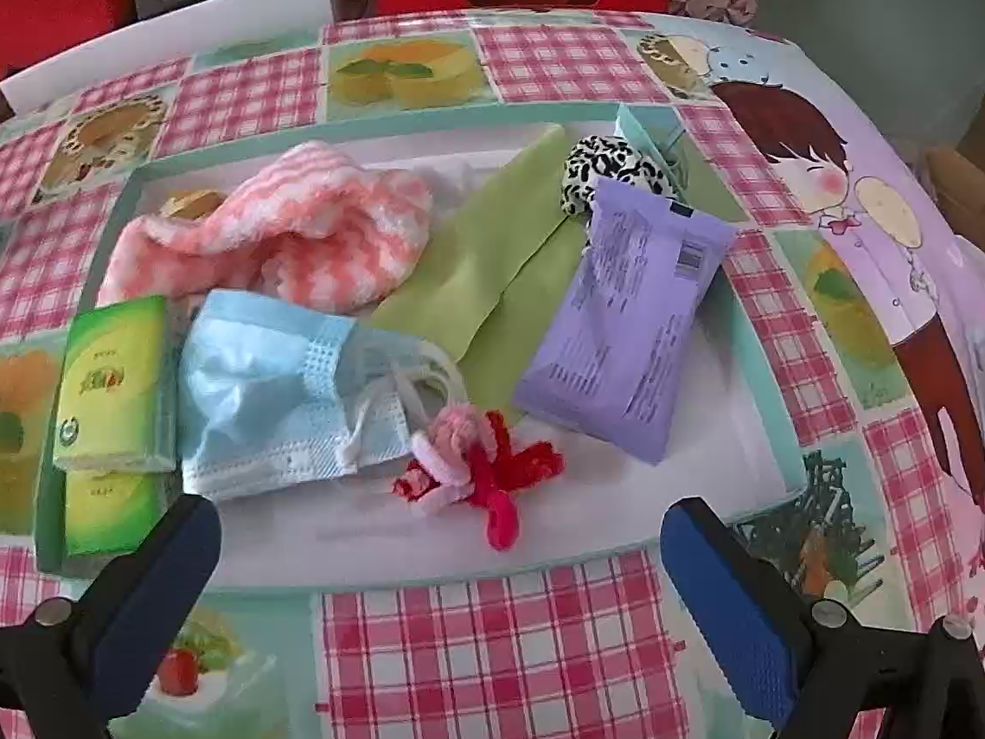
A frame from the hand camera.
- Which half of the picture (left or right) would you mask so that the blue face mask stays visible?
= right
- If the blue face mask were nudged toward the picture's centre line, which way would it travel, left or right?
= right
